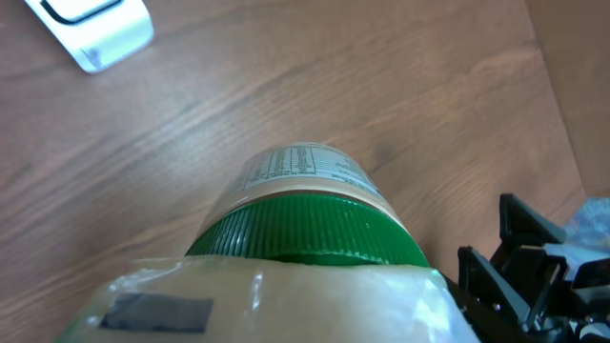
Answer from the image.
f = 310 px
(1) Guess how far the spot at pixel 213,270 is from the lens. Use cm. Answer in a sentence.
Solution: The spot at pixel 213,270 appears at a camera distance of 6.2 centimetres.
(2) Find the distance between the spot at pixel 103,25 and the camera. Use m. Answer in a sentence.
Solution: From the lens, the spot at pixel 103,25 is about 0.304 metres away.
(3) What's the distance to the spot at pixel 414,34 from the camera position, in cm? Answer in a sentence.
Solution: The spot at pixel 414,34 appears at a camera distance of 55.6 centimetres.
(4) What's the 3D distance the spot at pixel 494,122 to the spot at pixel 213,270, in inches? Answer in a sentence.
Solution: The estimated distance from the spot at pixel 213,270 to the spot at pixel 494,122 is 28.3 inches.
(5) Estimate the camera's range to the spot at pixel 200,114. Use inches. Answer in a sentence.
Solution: The z-distance from the camera to the spot at pixel 200,114 is 15.7 inches.
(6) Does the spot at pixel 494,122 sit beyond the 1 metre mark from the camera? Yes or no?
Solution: No.
